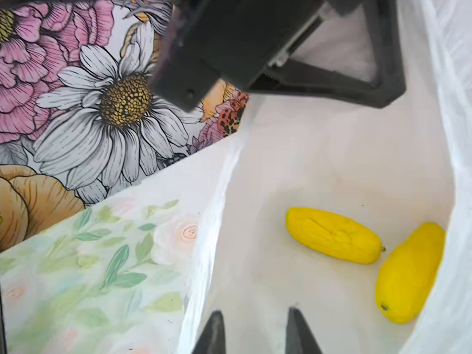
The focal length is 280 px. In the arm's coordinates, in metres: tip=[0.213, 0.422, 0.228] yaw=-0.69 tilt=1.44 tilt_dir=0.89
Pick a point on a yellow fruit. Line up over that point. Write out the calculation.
Yellow fruit: pixel (329, 232)
Where the gripper would land: below the picture
Gap right in the picture ≈ 0.080 m
Gap up in the picture ≈ 0.200 m
Picture right, in the arm's axes = (cos(yaw), sin(yaw)) = (cos(-0.69), sin(-0.69)) = (0.771, -0.637)
Picture up, in the arm's axes = (-sin(yaw), cos(yaw)) = (0.637, 0.771)
Move = gap right × picture right + gap up × picture up = 0.080 × (0.771, -0.637) + 0.200 × (0.637, 0.771) = (0.189, 0.103) m
New position = tip + move = (0.213, 0.422) + (0.189, 0.103) = (0.402, 0.525) m
Distance to move = √(0.189² + 0.103²) = 0.215 m
Already lined up (within 0.02 m)? 0.215 ≥ 0.02, so no
